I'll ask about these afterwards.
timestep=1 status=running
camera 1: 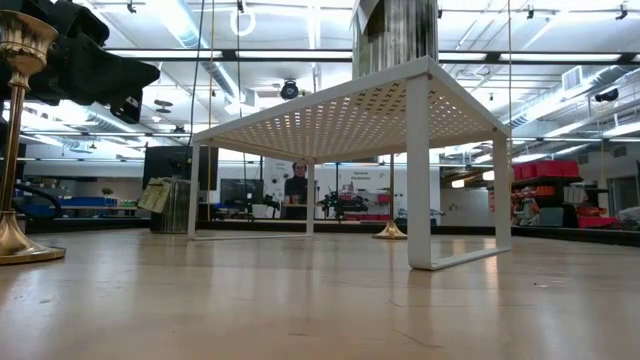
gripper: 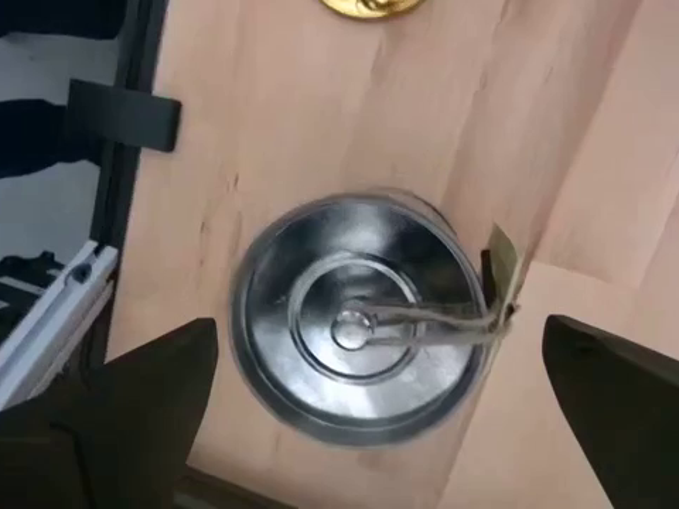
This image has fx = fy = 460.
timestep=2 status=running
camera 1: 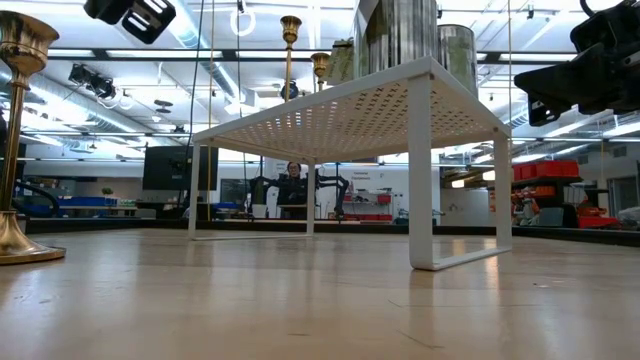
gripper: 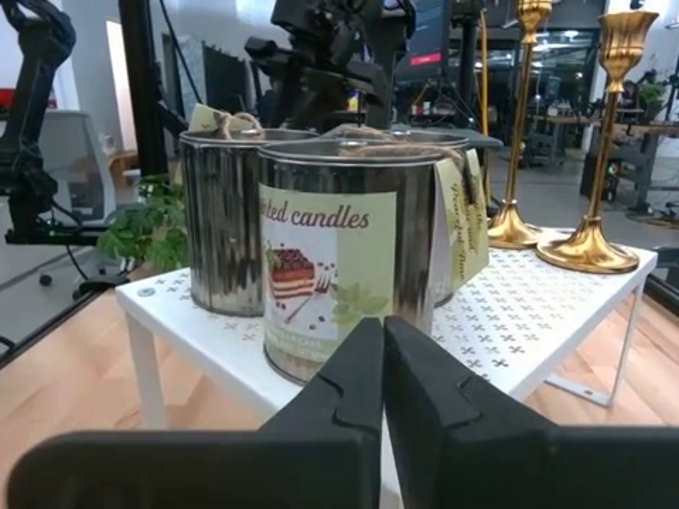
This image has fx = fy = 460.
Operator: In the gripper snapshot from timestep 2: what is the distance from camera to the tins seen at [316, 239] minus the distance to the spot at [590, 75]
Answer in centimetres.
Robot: -514.5
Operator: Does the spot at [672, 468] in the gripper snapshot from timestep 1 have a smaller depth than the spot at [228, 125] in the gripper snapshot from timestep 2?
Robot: Yes
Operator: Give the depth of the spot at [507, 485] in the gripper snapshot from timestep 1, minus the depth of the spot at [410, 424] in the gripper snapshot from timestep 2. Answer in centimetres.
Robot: 14.3
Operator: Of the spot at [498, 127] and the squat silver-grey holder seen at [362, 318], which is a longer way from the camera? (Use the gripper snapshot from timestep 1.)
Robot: spot at [498, 127]
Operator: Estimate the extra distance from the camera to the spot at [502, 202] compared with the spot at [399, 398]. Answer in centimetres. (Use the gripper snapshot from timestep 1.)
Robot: 6.9
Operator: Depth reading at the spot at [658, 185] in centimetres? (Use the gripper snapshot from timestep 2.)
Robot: 438.1
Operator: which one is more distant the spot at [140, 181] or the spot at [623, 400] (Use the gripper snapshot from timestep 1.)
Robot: spot at [140, 181]
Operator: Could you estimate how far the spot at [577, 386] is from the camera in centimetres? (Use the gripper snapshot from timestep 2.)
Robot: 41.0
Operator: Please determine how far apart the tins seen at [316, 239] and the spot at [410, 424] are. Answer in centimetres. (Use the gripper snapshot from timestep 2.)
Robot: 8.9
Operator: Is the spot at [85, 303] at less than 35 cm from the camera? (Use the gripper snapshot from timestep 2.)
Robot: No
